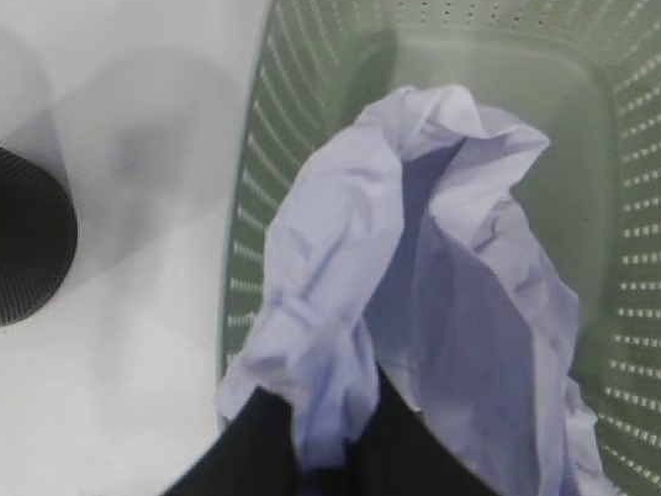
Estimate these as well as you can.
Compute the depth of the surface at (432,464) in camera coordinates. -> The depth is 0.077 m.
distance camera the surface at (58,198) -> Maybe 0.270 m.
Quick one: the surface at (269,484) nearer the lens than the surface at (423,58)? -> Yes.
